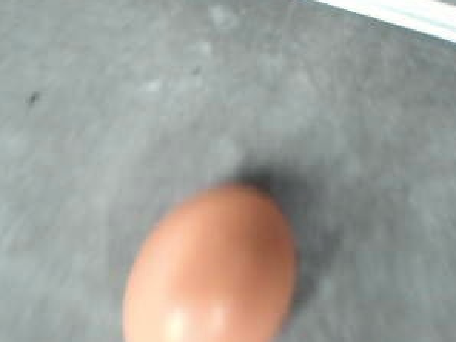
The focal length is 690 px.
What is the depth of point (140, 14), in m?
0.230
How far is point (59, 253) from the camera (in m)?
0.228
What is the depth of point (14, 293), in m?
0.231
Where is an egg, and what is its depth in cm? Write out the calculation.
Pixel: (211, 279)
Endpoints: (138, 257), (280, 328)
Size in pixels = sqrt((280 - 138)**2 + (328 - 257)**2) = 159 px
Physical size ~ 4.3 cm
Depth = focal length * physical size / size in pixels = 690 * 4.3 / 159 = 18.7 cm
